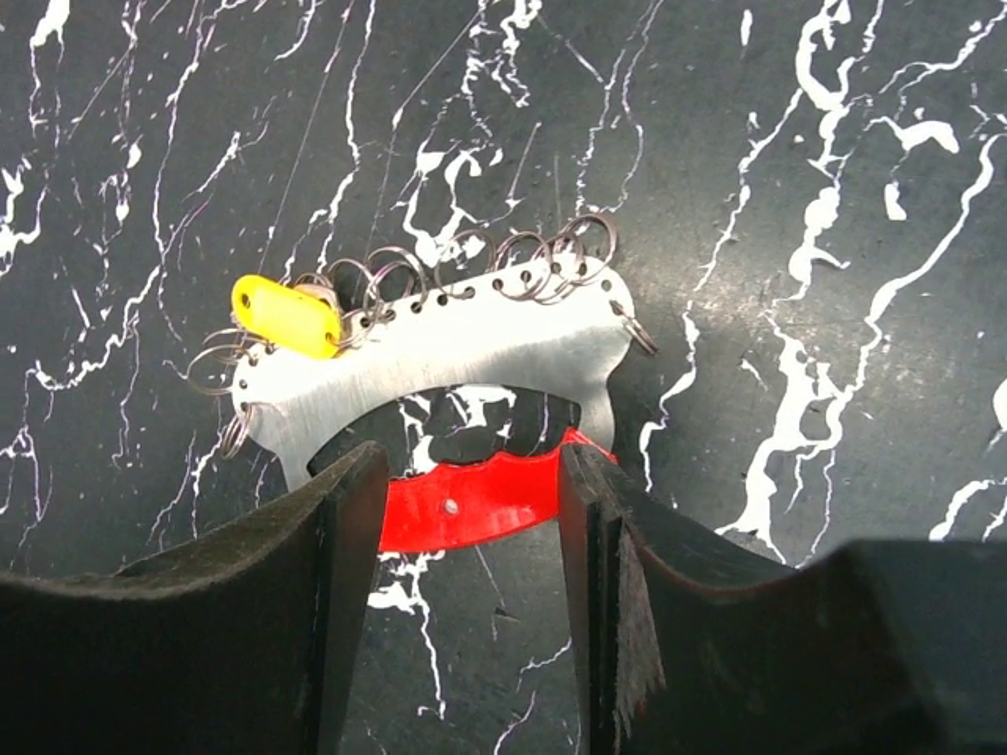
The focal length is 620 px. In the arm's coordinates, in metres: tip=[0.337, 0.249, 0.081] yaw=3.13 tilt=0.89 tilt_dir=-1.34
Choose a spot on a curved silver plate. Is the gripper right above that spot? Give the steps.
Curved silver plate: pixel (449, 354)
Where the gripper would land: (529, 428)
Offset right in the picture ≈ -0.028 m
Offset up in the picture ≈ 0.026 m
Picture right, in the arm's axes = (cos(yaw), sin(yaw)) = (cos(3.13), sin(3.13)) = (-1.000, 0.012)
Picture up, in the arm's axes = (-sin(yaw), cos(yaw)) = (-0.012, -1.000)
Move = offset right * picture right + offset up * picture up = -0.028 * (-1.000, 0.012) + 0.026 * (-0.012, -1.000) = (0.028, -0.026) m
Goal = tip + move = (0.337, 0.249) + (0.028, -0.026) = (0.365, 0.223) m
Distance to move = sqrt(0.028^2 + (-0.026)^2) = 0.038 m
Lined up (within 0.02 m)? 0.038 >= 0.02, so no
